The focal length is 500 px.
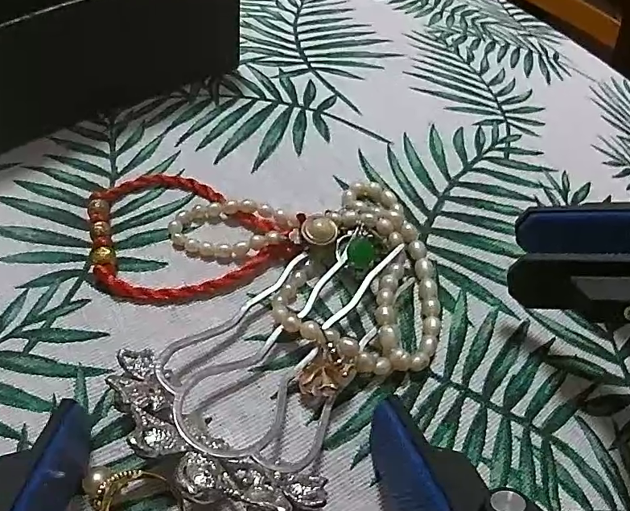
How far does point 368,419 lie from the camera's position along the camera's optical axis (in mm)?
126

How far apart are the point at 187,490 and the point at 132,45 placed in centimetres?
17.0

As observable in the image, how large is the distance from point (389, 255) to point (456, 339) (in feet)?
0.109

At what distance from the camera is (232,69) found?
0.226 metres

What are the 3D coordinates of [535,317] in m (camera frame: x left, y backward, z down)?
(-0.075, -0.155, 0.020)

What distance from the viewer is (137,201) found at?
0.543 feet

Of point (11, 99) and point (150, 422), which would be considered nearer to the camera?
point (150, 422)

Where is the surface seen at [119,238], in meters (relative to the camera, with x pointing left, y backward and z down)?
(0.064, -0.154, -0.006)

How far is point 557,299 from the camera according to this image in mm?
138

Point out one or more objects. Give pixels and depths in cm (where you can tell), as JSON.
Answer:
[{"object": "gold ring", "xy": [143, 509]}, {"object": "red bracelet", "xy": [169, 246]}, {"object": "pearl necklace", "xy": [385, 285]}, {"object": "black box", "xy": [92, 33], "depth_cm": 16.6}, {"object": "leaf-pattern cloth", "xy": [434, 76], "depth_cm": 24.9}, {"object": "silver hair comb", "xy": [224, 439]}]

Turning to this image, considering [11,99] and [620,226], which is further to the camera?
[11,99]

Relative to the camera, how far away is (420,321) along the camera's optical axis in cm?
14.8

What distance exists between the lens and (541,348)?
0.148m

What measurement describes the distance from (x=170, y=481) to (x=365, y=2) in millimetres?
311

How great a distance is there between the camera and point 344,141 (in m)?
0.201

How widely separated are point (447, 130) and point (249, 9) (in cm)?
15.3

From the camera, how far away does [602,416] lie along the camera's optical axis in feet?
0.440

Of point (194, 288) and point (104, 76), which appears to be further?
point (104, 76)
